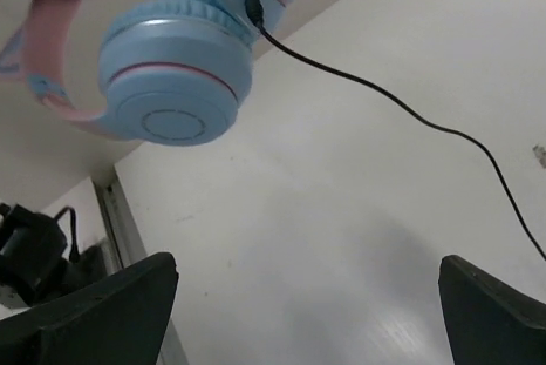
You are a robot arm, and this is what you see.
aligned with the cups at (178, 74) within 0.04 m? no
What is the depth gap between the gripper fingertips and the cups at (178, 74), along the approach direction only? 0.114 m.
